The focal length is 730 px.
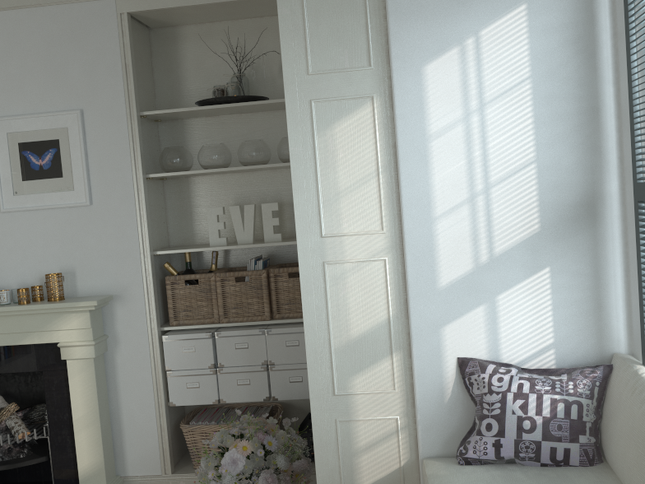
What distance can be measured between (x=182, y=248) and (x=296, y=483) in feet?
4.53

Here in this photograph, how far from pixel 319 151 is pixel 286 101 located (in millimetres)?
224

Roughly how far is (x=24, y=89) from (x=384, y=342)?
2414mm

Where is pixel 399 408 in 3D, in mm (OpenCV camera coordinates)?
(293, 633, 2767)

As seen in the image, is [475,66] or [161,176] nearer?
[475,66]

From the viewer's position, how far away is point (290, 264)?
4.09 meters

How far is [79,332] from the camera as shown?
3.74 m

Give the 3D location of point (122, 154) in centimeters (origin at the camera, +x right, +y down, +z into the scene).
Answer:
(-104, -46, 382)

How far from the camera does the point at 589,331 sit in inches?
104

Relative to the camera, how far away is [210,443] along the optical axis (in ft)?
10.8

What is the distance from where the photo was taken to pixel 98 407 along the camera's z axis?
3.77 meters

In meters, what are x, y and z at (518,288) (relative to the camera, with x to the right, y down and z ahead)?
(0.72, 0.17, 2.65)

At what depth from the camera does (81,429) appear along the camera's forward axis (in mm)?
3793

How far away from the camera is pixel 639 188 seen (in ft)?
7.69

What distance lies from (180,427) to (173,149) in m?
1.49

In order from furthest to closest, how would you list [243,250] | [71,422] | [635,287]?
[243,250] → [71,422] → [635,287]

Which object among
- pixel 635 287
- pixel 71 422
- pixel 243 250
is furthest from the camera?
pixel 243 250

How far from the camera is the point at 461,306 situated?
8.78ft

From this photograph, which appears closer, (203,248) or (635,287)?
(635,287)

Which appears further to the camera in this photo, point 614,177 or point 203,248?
point 203,248

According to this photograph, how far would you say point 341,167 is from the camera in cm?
273

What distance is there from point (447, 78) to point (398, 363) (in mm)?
1068

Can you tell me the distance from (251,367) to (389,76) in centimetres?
179
